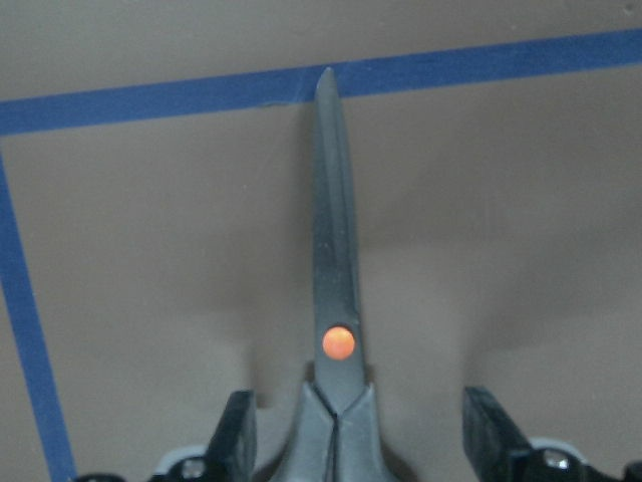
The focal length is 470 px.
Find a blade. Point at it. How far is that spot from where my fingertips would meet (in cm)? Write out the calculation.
Where the fingertips would meet: at (357, 410), depth ≈ 16.0 cm
Blade: at (339, 381), depth ≈ 14.5 cm
Ahead = object depth − fingertip depth = 14.5 − 16.0 = -1.5 cm
Right of the fingertips ≈ -0.7 cm
Down from the fingertips ≈ -1.5 cm
Straight-line distance = √(ahead² + right² + down²) = √((-1.5)² + (-0.7)² + (-1.5)²) = 2.2 cm
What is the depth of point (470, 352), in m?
0.151
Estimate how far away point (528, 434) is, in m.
0.155
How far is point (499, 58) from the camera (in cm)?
13.4
